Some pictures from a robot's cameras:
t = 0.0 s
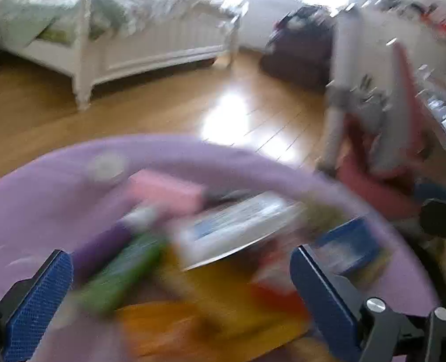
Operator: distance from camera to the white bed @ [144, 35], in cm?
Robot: 154.5cm or so.
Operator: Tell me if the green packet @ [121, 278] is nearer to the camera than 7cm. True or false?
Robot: False
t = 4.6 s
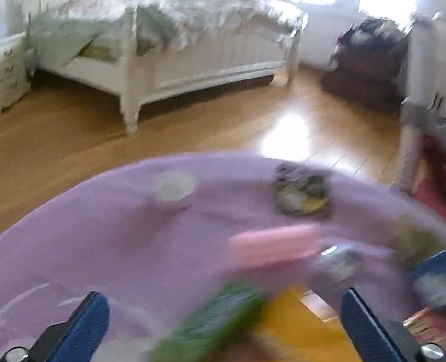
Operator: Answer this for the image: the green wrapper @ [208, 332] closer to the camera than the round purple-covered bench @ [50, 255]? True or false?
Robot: True
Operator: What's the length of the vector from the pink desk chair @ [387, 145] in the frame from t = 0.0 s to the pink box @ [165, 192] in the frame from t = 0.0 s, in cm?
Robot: 66.5cm
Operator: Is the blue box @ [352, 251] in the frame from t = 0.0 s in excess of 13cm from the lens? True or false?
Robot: True
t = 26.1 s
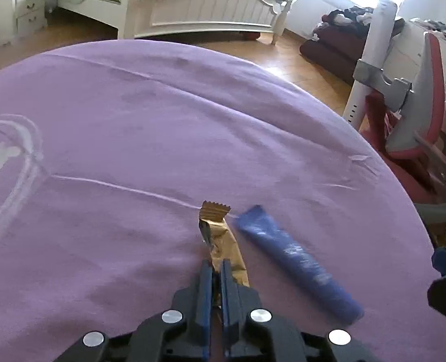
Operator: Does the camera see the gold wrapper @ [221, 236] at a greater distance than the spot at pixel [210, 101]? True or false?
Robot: False
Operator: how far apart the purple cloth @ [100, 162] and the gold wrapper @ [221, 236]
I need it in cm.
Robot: 9.3cm or so.
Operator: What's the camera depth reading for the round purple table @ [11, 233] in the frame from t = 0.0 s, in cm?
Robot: The round purple table @ [11, 233] in the frame from t = 0.0 s sits about 18.3cm away.
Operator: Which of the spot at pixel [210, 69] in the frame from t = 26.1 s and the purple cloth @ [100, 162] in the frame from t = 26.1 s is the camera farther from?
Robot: Probably the spot at pixel [210, 69] in the frame from t = 26.1 s.
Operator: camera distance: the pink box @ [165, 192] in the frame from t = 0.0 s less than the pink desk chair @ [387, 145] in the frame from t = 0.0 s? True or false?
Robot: True
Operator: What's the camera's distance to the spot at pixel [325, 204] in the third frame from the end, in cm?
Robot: The spot at pixel [325, 204] in the third frame from the end sits about 29.7cm away.
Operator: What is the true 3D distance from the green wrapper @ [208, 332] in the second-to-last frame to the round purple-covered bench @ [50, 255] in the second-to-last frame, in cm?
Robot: They're about 14.0cm apart.
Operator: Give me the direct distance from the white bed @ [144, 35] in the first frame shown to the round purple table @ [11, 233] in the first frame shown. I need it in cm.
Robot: Close to 171.9cm.
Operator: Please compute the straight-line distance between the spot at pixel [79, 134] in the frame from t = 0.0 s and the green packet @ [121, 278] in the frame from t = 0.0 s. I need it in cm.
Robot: It comes to 130.5cm.
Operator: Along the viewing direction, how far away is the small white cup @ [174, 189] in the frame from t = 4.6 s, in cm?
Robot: 28.6cm or so.
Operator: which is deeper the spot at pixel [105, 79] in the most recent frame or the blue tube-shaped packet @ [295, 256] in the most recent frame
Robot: Probably the spot at pixel [105, 79] in the most recent frame.
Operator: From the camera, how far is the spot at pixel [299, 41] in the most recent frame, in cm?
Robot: It's 296.8cm away.
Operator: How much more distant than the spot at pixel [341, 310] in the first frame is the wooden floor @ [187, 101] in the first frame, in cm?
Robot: 172.0cm.
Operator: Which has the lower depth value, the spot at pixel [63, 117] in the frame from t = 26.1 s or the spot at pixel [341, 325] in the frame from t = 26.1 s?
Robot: Going with the spot at pixel [341, 325] in the frame from t = 26.1 s.
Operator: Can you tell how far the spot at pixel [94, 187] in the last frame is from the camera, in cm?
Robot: 13.9cm from the camera.
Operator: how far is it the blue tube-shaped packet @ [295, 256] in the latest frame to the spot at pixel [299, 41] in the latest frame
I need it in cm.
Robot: That's roughly 360.5cm.
